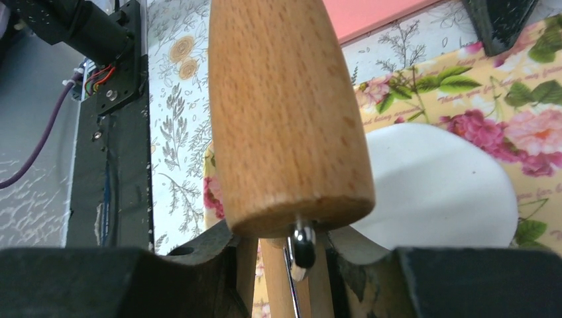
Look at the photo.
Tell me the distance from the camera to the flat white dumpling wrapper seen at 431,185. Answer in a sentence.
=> It's 180 mm away.
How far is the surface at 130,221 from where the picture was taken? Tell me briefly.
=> Estimated at 290 mm.
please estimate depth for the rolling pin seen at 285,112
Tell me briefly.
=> About 72 mm from the camera.
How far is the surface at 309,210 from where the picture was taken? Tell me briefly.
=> Roughly 70 mm.
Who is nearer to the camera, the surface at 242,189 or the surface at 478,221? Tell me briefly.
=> Should be the surface at 242,189.
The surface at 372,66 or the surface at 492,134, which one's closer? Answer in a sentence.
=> The surface at 492,134 is closer to the camera.
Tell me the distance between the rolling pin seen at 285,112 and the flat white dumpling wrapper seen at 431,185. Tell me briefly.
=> Looks like 145 mm.
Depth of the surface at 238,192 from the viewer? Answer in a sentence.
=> The camera is 73 mm from the surface at 238,192.
